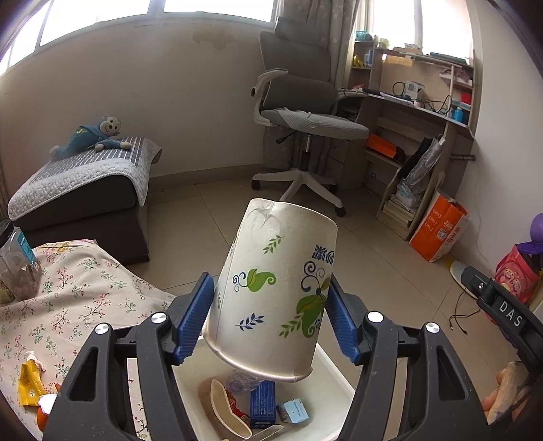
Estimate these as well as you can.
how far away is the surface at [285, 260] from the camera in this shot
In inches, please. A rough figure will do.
3 in, roughly.
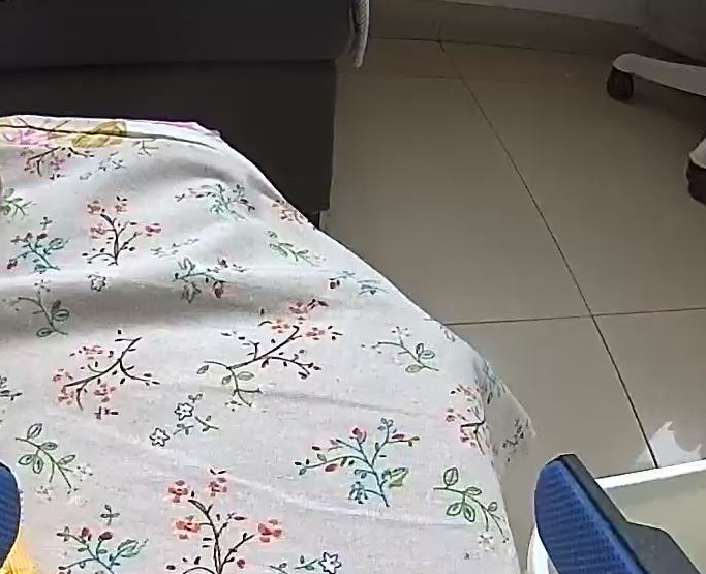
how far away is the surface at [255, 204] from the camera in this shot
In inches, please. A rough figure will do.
17 in, roughly.
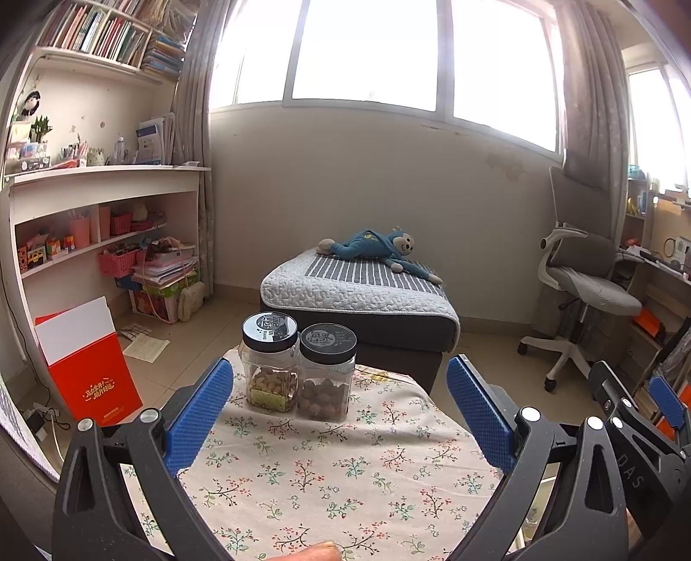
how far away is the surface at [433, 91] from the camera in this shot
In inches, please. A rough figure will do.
39 in, roughly.
